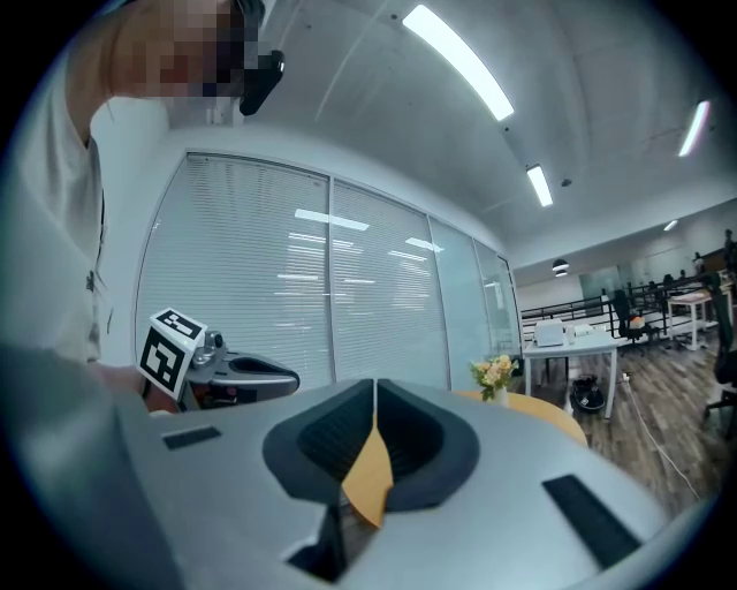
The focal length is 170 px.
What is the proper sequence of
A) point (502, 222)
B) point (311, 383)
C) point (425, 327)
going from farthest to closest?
1. point (502, 222)
2. point (425, 327)
3. point (311, 383)

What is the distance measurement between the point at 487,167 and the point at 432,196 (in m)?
1.582

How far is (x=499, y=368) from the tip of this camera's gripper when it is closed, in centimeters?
67.5

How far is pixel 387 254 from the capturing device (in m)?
1.345

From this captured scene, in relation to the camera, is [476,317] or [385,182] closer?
[385,182]

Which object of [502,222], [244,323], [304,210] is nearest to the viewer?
[244,323]

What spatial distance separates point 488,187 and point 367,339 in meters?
3.609

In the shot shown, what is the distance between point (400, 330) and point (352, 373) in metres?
0.474

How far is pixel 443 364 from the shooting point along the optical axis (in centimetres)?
148.1

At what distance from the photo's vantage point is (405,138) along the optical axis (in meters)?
1.821

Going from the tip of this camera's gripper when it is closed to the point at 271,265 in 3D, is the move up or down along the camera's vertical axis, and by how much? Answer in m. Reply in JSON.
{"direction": "up", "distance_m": 0.203}

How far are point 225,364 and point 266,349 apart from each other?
74.3 centimetres

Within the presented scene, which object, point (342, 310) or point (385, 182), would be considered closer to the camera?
point (342, 310)

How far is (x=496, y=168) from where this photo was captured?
2.280 metres

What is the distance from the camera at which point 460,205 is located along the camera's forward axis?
95.05 inches

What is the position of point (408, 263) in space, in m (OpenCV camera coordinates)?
(0.281, -0.252, 1.459)

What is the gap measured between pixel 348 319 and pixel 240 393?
2.979 feet

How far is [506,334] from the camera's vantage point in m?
2.614

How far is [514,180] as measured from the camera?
2.445 metres

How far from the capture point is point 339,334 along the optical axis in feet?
3.293

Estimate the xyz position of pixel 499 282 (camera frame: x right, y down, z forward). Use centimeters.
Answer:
(227.8, -18.1, 280.2)

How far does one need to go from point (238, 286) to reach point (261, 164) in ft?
2.840

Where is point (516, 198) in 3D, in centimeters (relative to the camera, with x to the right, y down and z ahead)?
(299.6, -199.8, 281.4)

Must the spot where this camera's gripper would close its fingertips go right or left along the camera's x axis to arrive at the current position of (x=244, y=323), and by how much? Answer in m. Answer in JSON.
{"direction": "left", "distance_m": 0.648}

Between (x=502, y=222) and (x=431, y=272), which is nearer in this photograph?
(x=431, y=272)

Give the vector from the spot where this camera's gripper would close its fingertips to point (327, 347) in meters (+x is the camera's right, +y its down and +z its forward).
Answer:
(-0.269, 0.264, 0.852)

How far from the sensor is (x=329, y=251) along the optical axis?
1.076 m
